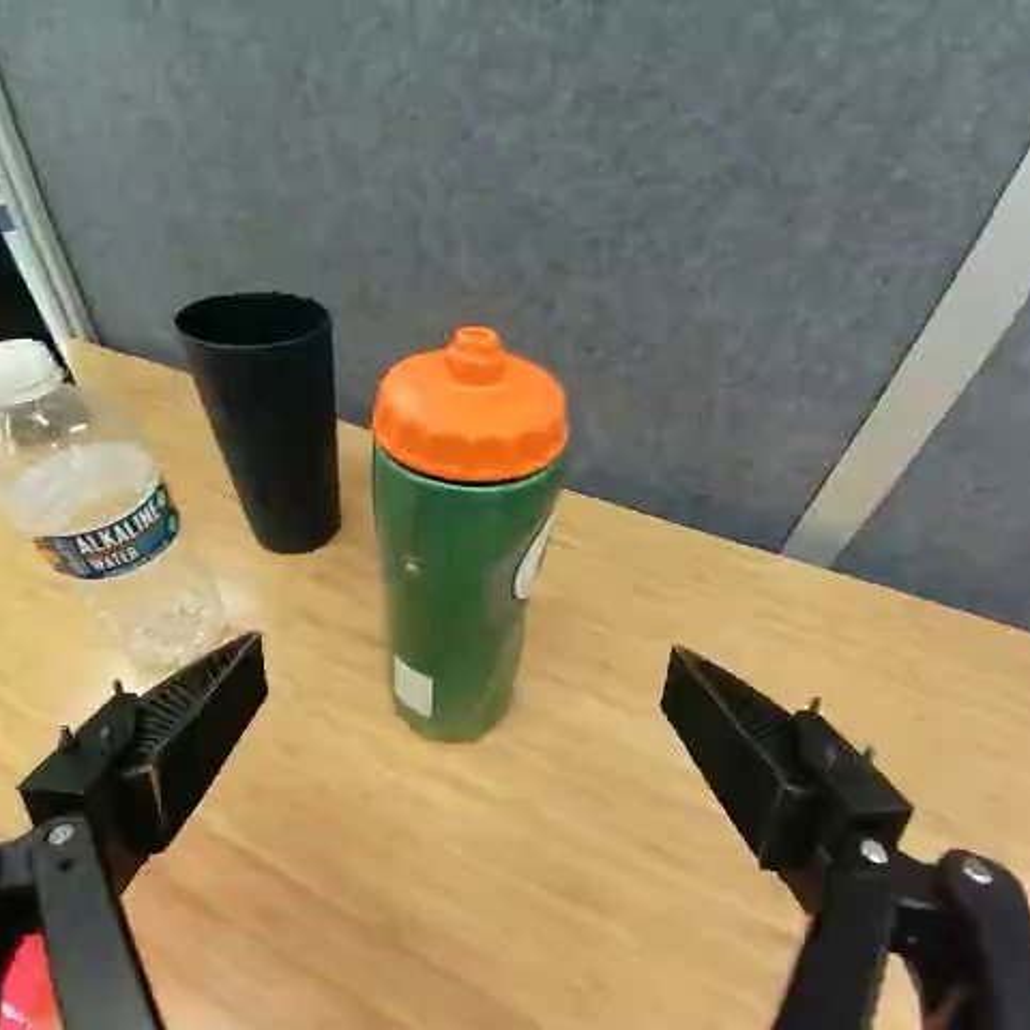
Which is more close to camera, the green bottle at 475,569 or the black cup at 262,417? The green bottle.
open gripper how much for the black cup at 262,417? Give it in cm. 7.5 centimetres.
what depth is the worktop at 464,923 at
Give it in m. 0.232 metres.
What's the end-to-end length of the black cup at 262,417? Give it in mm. 174 millimetres.
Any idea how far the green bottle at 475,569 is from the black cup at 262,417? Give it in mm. 187 millimetres.
